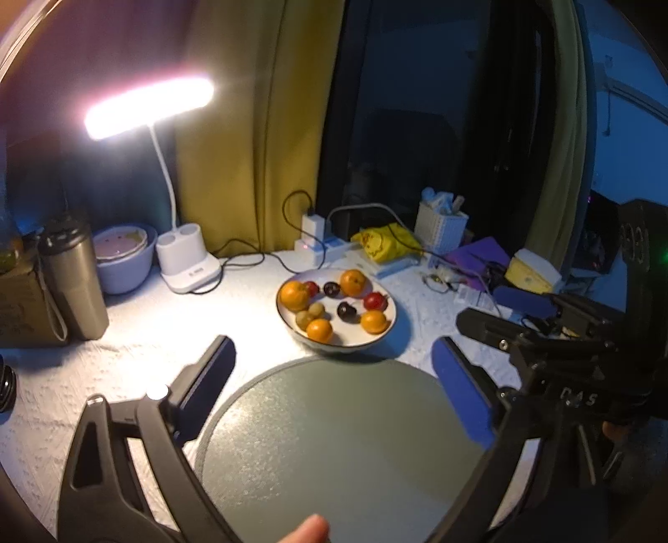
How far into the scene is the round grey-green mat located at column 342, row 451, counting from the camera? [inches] 8 in.
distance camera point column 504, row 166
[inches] Approximately 32 in.
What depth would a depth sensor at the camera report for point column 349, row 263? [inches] About 21 in from the camera.
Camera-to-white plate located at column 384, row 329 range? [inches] That's 14 in.
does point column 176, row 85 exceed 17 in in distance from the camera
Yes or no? No
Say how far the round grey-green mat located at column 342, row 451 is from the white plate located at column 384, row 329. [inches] The distance is about 7 in.
